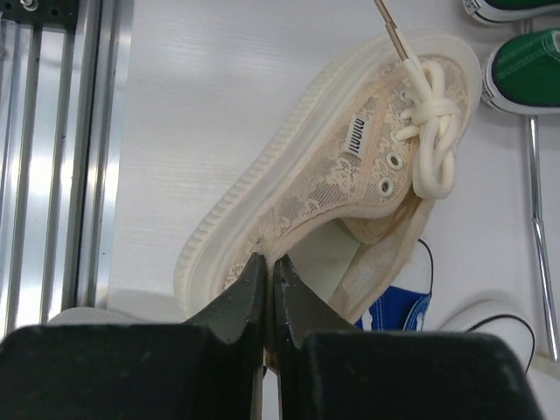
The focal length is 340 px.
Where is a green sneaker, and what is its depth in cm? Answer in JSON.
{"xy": [521, 72], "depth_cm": 27.6}
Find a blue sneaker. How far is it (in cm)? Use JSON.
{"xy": [401, 306], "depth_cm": 30.2}
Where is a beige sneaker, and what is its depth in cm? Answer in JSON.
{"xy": [362, 153], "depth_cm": 17.0}
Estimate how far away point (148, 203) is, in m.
0.330
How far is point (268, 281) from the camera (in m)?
0.112
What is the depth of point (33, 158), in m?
0.320
